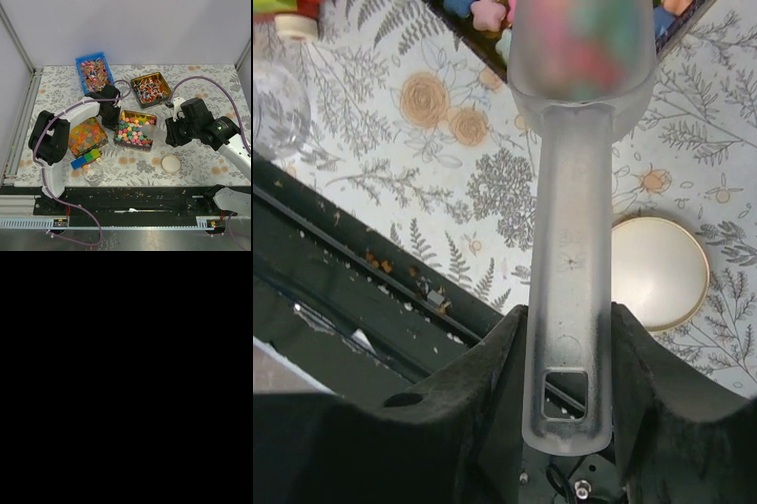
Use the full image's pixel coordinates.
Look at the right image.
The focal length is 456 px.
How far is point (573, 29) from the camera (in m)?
0.17
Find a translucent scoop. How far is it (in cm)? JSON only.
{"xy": [569, 242], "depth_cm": 13.8}
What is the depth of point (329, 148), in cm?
36.7
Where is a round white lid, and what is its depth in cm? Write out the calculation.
Location: (658, 271)
Edge pixels: (660, 218), (660, 331)
Size in the image = 331 − 218 = 113 px
Real size ≈ 8.4 cm
Depth = focal length × real size ÷ size in the image = 456 × 8.4 ÷ 113 = 33.9 cm
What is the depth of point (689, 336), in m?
0.34
